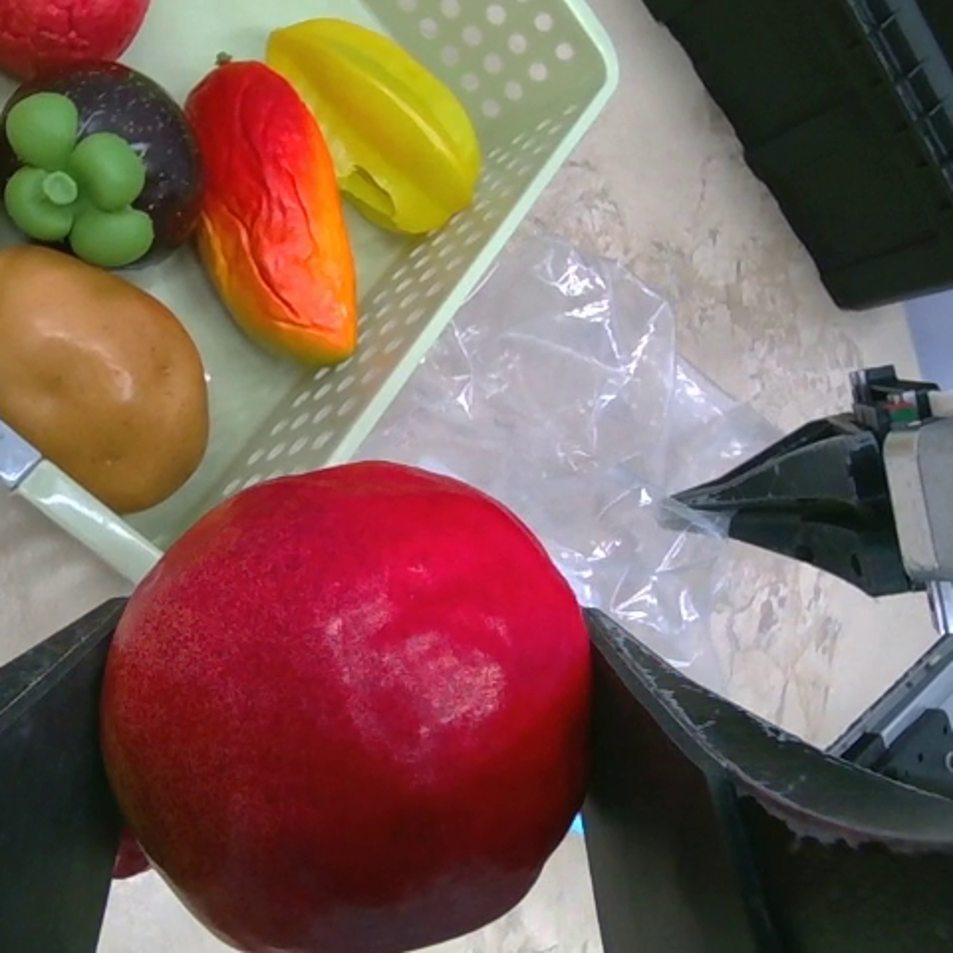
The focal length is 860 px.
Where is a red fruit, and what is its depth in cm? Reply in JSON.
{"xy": [346, 735], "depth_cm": 9.8}
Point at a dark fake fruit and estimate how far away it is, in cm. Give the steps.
Location: (96, 149)
Endpoints: (97, 66), (97, 265)
Apparent span = 265 − 66 = 199 px
True span ≈ 5.7 cm
Distance = focal length × true span / apparent span = 860 × 5.7 / 199 = 24.6 cm
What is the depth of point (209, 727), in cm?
10.1
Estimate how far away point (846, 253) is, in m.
0.566
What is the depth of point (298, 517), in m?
0.114
